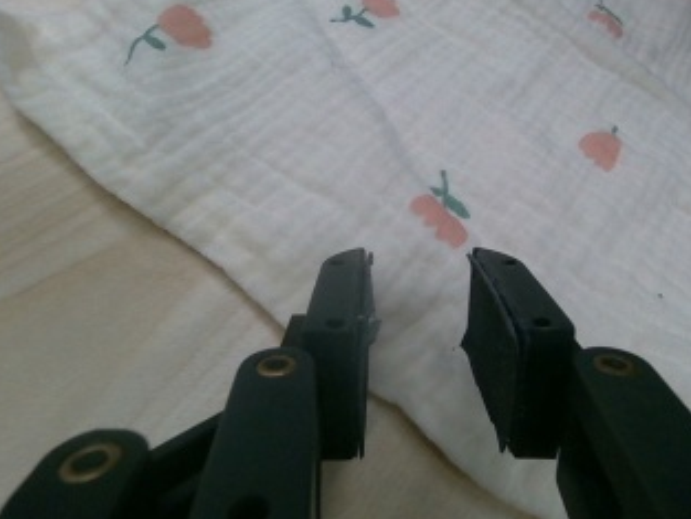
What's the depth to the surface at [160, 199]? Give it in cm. The camera is 12.8 centimetres from the surface at [160, 199].
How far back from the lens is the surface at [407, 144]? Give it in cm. 15.2 centimetres, roughly.
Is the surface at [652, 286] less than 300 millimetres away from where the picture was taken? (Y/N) Y
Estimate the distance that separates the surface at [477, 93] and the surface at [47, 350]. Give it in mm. 152 millimetres
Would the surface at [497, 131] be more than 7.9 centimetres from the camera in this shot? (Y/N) Y
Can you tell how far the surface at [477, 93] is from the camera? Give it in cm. That's 17.0 centimetres.
